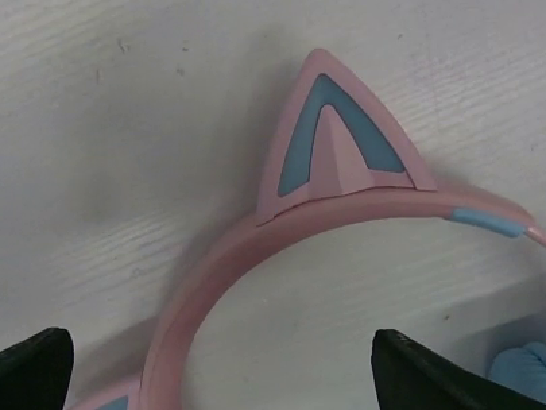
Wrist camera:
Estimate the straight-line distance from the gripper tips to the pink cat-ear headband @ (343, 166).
61 millimeters.
